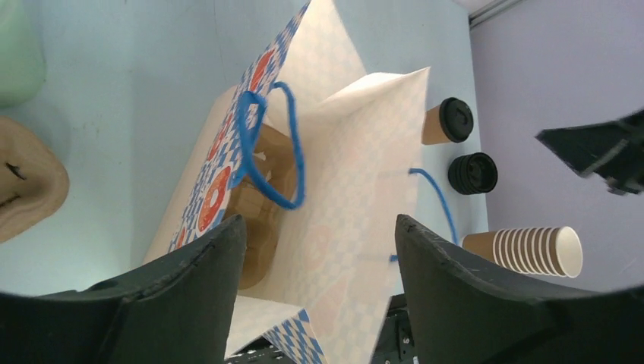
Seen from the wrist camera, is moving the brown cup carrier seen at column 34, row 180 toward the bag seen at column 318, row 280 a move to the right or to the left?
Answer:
Right
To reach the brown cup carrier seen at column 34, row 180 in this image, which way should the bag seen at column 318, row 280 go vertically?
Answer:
Up
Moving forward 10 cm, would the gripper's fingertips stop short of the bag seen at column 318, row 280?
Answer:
Nope
